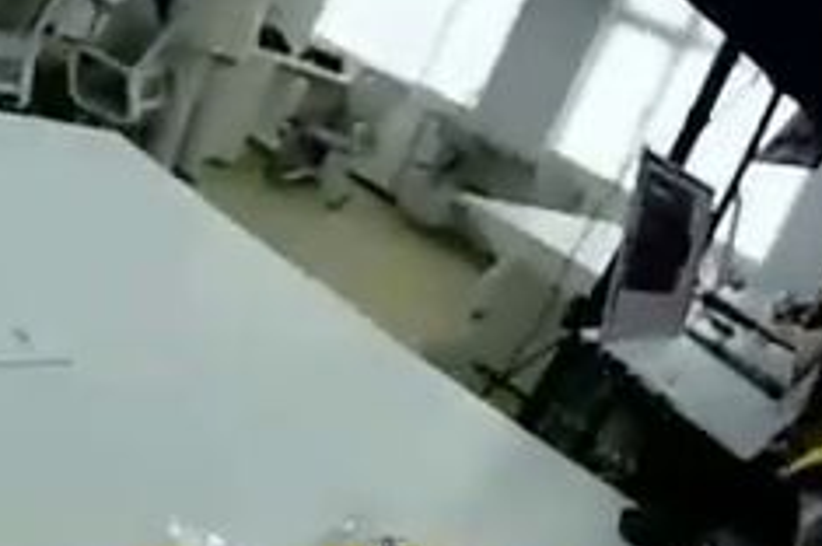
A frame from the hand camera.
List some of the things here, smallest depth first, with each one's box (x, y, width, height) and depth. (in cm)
1. black monitor: [602, 150, 112, 190], 97.1 cm
2. white office chair: [66, 14, 116, 116], 300.2 cm
3. white office chair: [269, 80, 105, 130], 486.6 cm

